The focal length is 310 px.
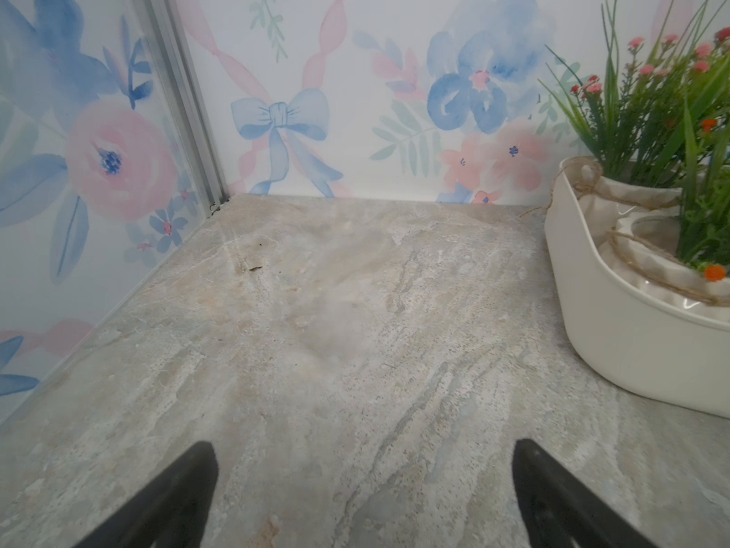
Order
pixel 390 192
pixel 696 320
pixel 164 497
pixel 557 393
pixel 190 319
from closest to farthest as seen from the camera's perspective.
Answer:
pixel 164 497 < pixel 696 320 < pixel 557 393 < pixel 190 319 < pixel 390 192

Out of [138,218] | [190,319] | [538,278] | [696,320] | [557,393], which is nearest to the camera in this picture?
[696,320]

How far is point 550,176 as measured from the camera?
43.6 cm

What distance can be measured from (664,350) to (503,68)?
1.124 ft

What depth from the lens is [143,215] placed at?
386mm

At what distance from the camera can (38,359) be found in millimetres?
275

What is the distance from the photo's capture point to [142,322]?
0.267 meters

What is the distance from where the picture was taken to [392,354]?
23.7 centimetres

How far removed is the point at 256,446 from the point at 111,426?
0.099 metres

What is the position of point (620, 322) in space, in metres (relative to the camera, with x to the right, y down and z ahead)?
(0.154, 0.027, 0.184)

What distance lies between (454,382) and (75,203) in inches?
15.25

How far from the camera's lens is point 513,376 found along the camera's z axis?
22.1cm

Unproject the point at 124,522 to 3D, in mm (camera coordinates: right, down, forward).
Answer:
(-49, 48, 62)

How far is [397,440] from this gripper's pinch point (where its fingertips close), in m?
0.105

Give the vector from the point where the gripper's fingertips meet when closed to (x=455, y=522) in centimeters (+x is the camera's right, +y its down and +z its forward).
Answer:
(4.7, 6.8, 6.2)

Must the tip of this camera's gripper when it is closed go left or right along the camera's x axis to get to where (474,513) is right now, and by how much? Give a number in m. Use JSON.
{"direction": "right", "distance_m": 0.058}

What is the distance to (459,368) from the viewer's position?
0.227 m

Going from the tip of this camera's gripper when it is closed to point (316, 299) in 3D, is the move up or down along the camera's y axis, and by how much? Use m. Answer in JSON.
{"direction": "up", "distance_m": 0.029}

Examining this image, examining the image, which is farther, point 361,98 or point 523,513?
point 361,98

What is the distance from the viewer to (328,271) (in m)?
0.317

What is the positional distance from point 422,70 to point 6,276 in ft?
1.515

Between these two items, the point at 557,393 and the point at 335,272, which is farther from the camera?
the point at 335,272

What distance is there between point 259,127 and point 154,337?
0.316 metres

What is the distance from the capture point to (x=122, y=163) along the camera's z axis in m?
0.354

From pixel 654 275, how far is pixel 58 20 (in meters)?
0.518

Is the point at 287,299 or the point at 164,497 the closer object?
the point at 164,497

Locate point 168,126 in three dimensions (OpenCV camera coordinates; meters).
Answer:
(-0.267, -0.187, 0.417)
